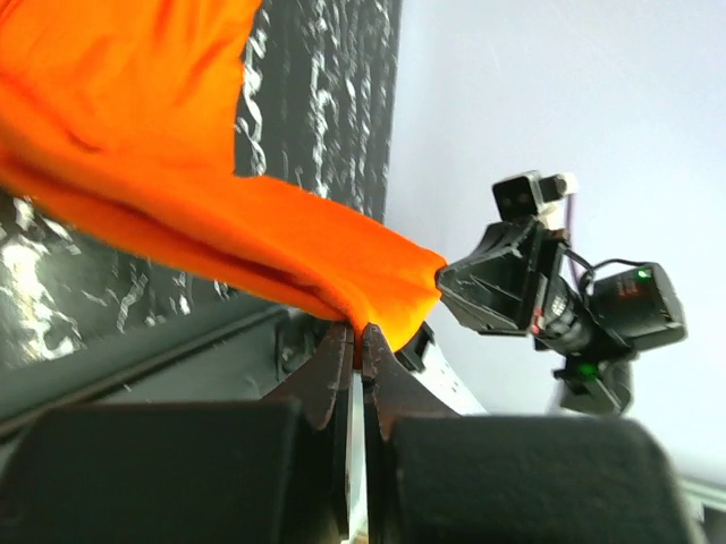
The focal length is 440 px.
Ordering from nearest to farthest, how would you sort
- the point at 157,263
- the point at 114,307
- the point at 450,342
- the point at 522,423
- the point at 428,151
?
the point at 522,423 < the point at 114,307 < the point at 157,263 < the point at 428,151 < the point at 450,342

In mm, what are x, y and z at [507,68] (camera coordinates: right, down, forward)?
(234, -340, 717)

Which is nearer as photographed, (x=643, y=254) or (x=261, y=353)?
(x=261, y=353)

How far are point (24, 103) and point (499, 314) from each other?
32.3 centimetres

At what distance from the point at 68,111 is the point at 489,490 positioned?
11.48 inches

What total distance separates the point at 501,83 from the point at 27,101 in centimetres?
67.9

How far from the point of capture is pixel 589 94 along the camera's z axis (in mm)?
683

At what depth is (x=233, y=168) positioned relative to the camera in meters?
0.38

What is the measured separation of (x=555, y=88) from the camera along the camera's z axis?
2.292ft

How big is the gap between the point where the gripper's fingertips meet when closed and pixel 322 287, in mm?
21

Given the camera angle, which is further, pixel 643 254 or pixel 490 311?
pixel 643 254

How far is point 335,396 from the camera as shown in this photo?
0.08m

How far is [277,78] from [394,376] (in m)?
0.41

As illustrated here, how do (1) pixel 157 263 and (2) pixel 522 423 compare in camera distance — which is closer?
(2) pixel 522 423

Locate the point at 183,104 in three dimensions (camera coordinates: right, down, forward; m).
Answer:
(-0.133, -0.126, 0.323)

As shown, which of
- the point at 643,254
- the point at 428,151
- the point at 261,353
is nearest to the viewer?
the point at 261,353

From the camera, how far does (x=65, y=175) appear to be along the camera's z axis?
0.694ft

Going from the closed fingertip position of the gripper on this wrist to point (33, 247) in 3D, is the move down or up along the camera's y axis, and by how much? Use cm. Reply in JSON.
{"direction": "up", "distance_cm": 3.5}

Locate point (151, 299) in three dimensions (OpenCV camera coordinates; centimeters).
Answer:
(-16.1, 1.8, 33.3)

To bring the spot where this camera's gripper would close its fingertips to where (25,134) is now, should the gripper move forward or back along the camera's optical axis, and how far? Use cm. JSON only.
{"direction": "forward", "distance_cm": 6.4}

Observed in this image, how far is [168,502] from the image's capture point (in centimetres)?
2.9

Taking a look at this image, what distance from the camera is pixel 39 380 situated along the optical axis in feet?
0.86

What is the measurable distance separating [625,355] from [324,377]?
39.2cm

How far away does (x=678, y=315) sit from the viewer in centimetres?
35.7

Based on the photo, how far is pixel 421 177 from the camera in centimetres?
79.7

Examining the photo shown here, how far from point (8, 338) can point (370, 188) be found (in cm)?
54.1

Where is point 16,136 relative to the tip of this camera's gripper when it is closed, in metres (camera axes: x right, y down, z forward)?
(-0.167, -0.087, 0.063)
